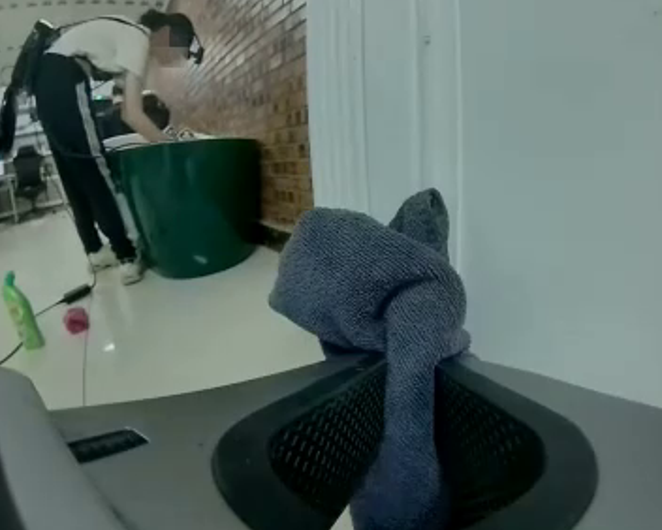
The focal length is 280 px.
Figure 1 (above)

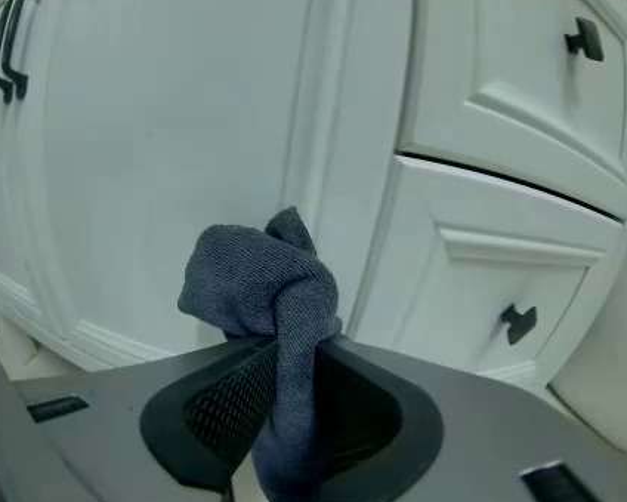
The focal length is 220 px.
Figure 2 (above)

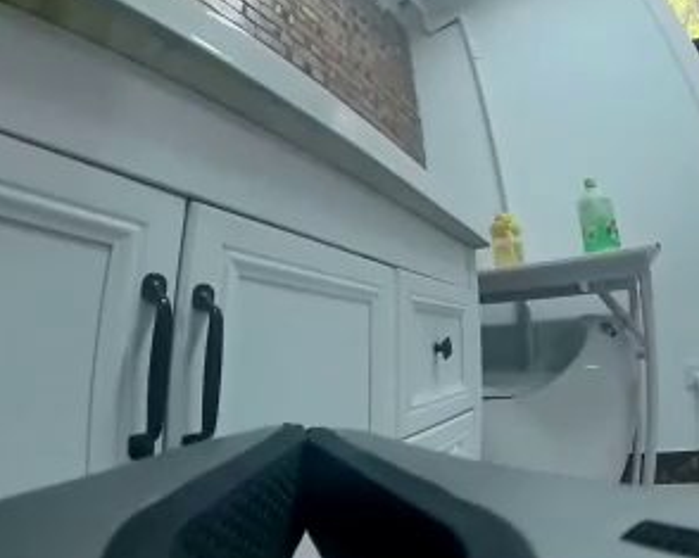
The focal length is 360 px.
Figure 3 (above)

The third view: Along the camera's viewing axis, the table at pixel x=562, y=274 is 96 cm out.
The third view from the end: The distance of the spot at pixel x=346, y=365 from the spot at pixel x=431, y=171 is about 8 cm.
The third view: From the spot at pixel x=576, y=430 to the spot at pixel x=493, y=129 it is 144 cm.
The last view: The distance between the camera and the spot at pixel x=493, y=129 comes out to 171 cm.
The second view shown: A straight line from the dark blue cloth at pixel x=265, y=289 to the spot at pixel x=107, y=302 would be 15 cm long.
